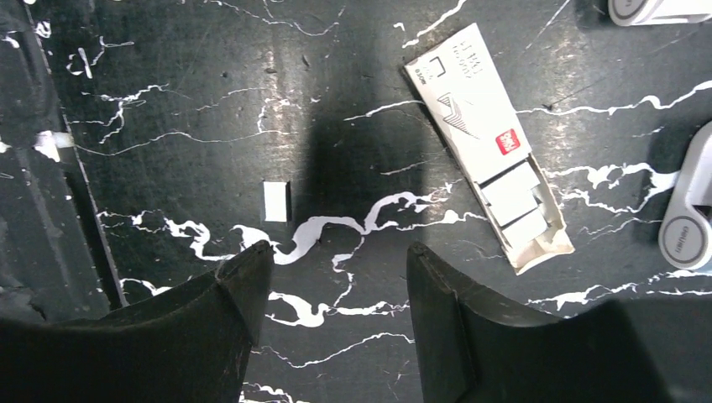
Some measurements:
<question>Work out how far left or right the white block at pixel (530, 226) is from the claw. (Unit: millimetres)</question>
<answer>right by 87 mm</answer>
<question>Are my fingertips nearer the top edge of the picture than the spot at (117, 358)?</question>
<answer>yes</answer>
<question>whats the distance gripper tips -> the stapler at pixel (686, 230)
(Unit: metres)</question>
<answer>0.15 m</answer>
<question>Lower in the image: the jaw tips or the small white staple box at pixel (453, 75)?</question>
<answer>the jaw tips</answer>
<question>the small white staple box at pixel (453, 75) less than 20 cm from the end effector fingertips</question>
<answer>yes</answer>
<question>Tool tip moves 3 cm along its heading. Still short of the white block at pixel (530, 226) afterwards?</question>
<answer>no</answer>
